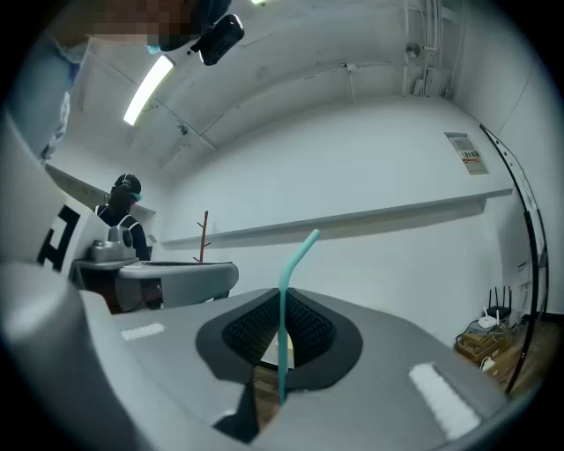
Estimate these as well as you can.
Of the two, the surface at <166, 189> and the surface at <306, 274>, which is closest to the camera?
the surface at <306, 274>
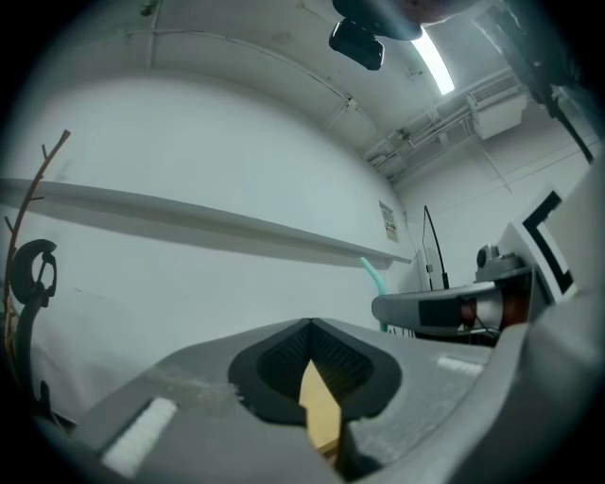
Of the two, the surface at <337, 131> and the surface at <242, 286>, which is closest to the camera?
the surface at <242, 286>
